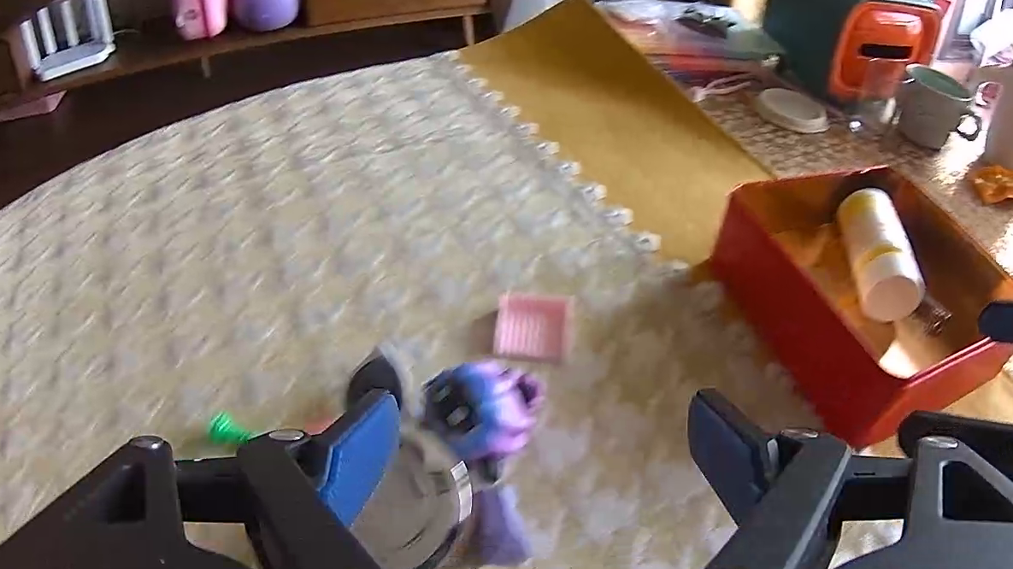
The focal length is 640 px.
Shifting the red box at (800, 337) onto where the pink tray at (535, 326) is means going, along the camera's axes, 16 cm left, 1 cm up and 3 cm forward.
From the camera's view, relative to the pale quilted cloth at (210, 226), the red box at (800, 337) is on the right.
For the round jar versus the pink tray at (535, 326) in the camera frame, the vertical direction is down.
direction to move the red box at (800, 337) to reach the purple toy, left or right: left
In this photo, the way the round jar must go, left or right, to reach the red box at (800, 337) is right.
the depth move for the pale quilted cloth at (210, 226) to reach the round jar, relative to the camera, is closer
